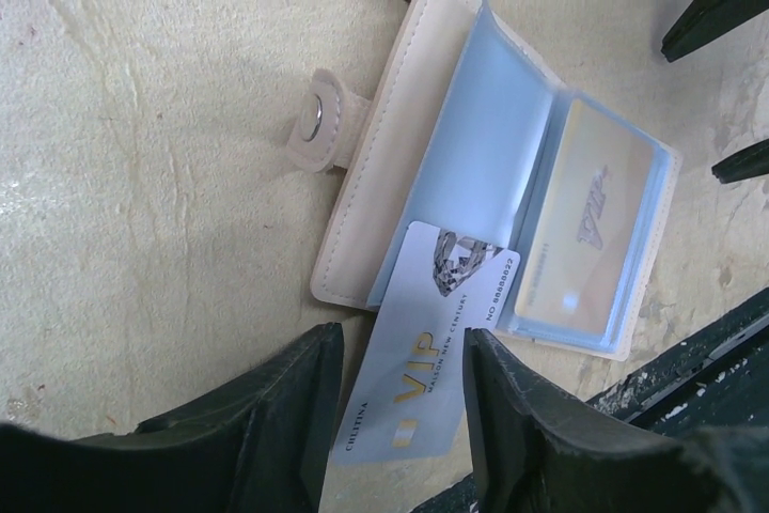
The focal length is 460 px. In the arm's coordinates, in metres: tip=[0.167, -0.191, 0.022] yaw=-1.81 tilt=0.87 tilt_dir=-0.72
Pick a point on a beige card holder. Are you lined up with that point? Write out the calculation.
Beige card holder: at (357, 134)
Where the gripper would land, going straight down: (394, 332)
Gap right in the picture ≈ -0.014 m
Gap up in the picture ≈ 0.063 m
Picture right, in the arm's axes = (cos(yaw), sin(yaw)) = (cos(-1.81), sin(-1.81)) = (-0.237, -0.972)
Picture up, in the arm's axes = (-sin(yaw), cos(yaw)) = (0.972, -0.237)
Move = gap right · picture right + gap up · picture up = -0.014 · (-0.237, -0.972) + 0.063 · (0.972, -0.237) = (0.065, -0.001) m
New position = tip + move = (0.167, -0.191) + (0.065, -0.001) = (0.232, -0.192) m
Distance to move = √(0.065² + (-0.001)²) = 0.065 m
Lined up (within 0.02 m)? 0.065 ≥ 0.02, so no
